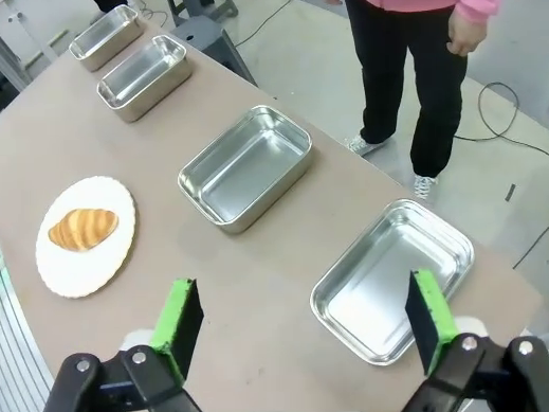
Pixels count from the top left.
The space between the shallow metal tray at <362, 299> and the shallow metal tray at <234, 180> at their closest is 12.5cm.
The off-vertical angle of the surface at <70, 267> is 85 deg.
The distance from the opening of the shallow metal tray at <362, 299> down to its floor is 5.2cm.
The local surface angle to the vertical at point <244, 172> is 89 deg.
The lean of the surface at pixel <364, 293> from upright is 88 deg.
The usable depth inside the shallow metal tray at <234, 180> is 5.3cm.
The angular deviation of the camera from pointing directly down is 29 deg.
